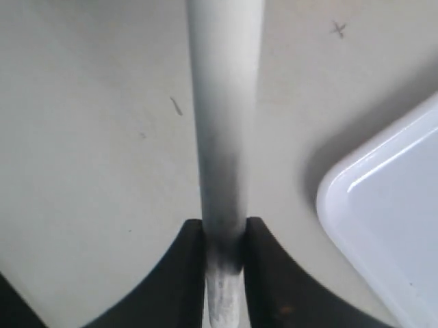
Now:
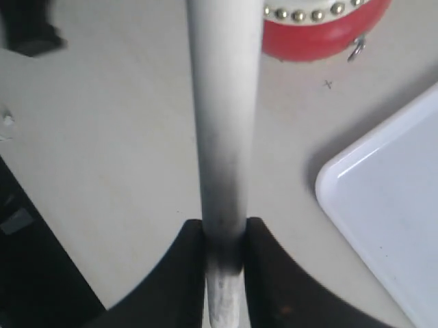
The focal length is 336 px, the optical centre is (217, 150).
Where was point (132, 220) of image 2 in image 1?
[68, 241]
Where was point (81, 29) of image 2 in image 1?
out of view
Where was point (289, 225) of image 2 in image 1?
hidden
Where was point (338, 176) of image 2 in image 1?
[352, 184]
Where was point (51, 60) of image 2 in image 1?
out of view
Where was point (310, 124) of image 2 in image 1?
[308, 102]
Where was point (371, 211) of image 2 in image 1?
[403, 235]
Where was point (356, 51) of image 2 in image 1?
out of view
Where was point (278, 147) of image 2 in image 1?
[261, 140]
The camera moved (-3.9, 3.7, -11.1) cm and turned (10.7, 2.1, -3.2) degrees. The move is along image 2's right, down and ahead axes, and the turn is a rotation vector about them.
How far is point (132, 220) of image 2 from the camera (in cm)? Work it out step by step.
Match in image 1: (68, 241)
Lens distortion: small
Corrected for the turn = (68, 241) rotated by (-10.7, -2.1, 3.2) degrees = (35, 305)
Parallax in x = 35 - 132 = -97 px
Pixels from centre = 35 - 217 = -182 px
Depth = (focal length × move right - pixels from centre × move ahead) / parallax = (336 × (-3.9) - (-182) × (-11.1)) / (-97) = (-1310.4 - 2020.2) / (-97) = -3330.6 / (-97) = 34.3 cm
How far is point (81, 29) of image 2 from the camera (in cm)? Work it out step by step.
Match in image 1: out of view, so can't triangulate
Estimated depth ≈ 38.3 cm
